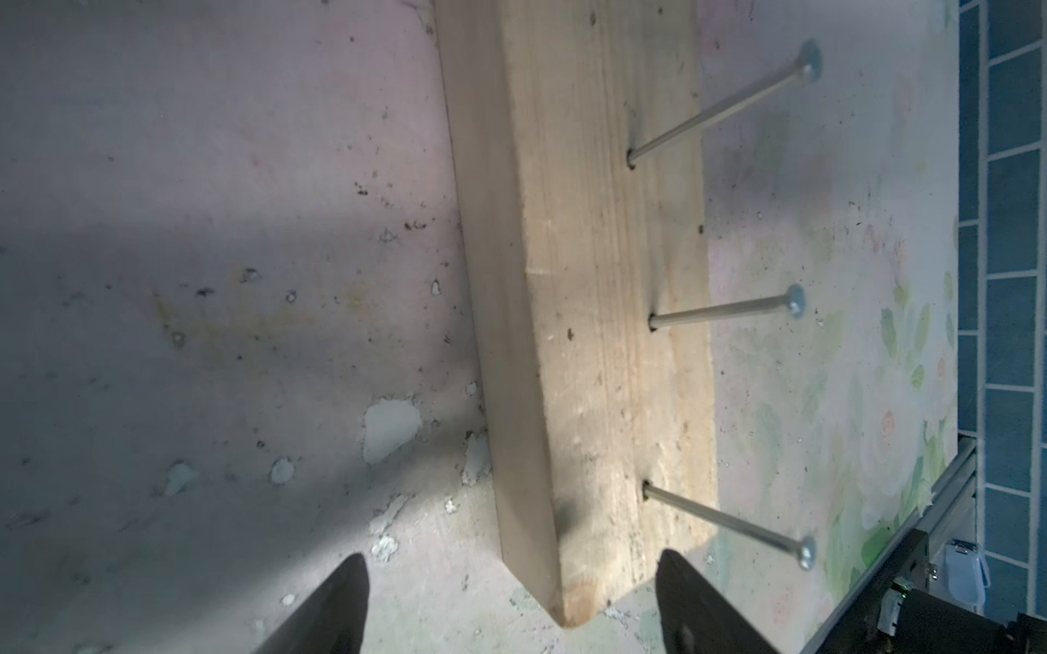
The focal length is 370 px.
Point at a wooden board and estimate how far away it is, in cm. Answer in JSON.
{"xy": [569, 80], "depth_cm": 10.3}
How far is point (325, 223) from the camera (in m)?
0.109
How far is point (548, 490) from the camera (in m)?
0.108
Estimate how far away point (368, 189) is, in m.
0.114
